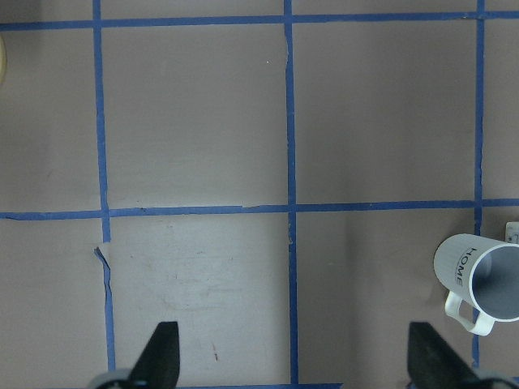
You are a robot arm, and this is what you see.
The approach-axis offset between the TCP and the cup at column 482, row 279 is 315 mm.
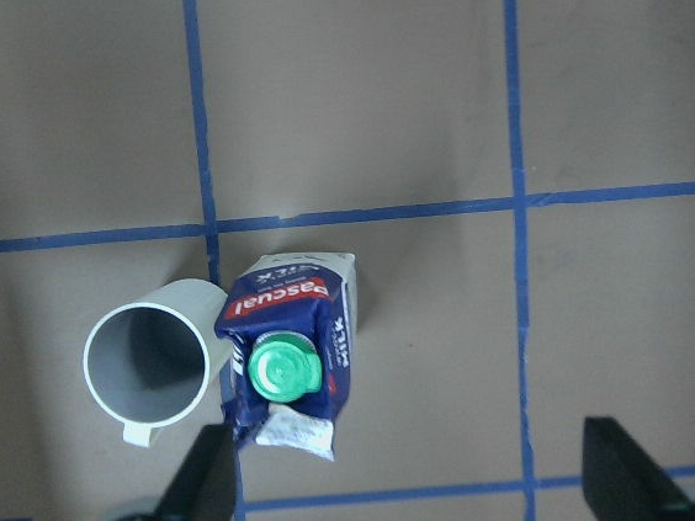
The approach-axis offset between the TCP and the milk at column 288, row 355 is 105 mm.
